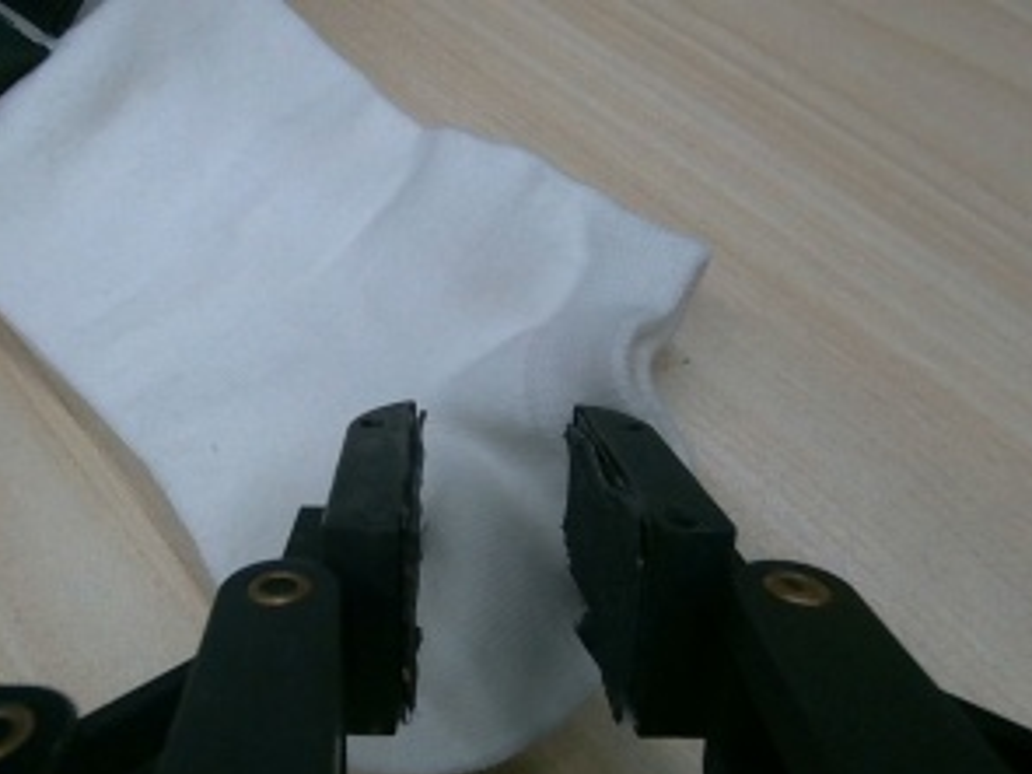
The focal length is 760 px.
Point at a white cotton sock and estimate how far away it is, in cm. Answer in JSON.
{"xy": [274, 260], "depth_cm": 13.2}
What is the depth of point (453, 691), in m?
0.09
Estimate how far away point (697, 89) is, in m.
0.15
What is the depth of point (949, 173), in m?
0.14
